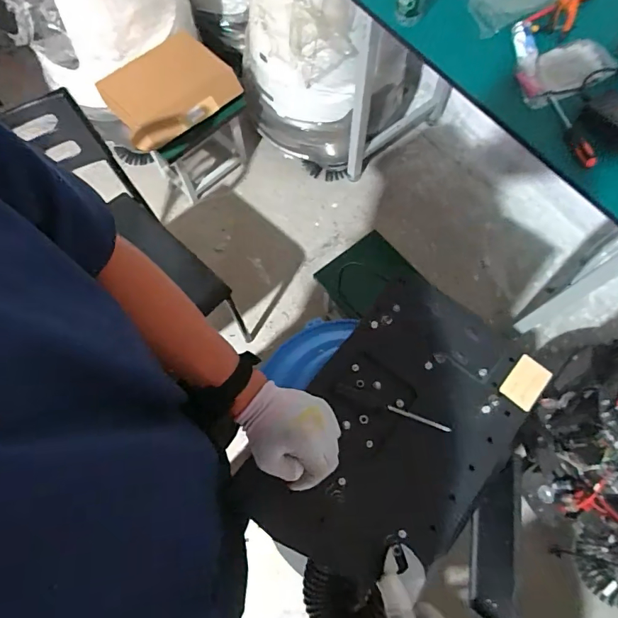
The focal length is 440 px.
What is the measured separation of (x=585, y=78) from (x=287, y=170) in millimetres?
1052

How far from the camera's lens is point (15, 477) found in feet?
1.046

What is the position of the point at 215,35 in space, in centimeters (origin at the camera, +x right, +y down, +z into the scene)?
(-39.3, -115.5, 185.5)

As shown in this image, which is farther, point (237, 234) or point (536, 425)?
point (237, 234)

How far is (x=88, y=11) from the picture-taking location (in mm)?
1318

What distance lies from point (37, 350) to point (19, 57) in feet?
6.104

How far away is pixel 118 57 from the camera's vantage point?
1.425 meters

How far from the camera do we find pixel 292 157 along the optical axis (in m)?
1.725

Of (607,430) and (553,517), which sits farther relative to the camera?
(553,517)

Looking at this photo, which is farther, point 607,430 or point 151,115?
point 151,115

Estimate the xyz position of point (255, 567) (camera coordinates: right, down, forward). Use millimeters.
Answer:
(-162, 782, 1332)

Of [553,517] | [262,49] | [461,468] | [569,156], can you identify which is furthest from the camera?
[262,49]

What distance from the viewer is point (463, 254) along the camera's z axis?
157.8 centimetres

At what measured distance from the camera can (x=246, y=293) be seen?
5.207ft

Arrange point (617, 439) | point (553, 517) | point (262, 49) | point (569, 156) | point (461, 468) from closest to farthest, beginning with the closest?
point (461, 468), point (569, 156), point (617, 439), point (553, 517), point (262, 49)

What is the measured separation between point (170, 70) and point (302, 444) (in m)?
1.380

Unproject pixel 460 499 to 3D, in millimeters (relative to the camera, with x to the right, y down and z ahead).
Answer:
(169, 212, 491)

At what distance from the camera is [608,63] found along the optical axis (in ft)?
3.046

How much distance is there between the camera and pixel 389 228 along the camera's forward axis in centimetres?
162.4

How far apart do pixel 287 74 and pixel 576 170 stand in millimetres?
975

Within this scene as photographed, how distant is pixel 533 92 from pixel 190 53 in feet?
3.340

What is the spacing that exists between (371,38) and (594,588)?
1.670 m

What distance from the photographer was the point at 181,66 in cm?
139.6
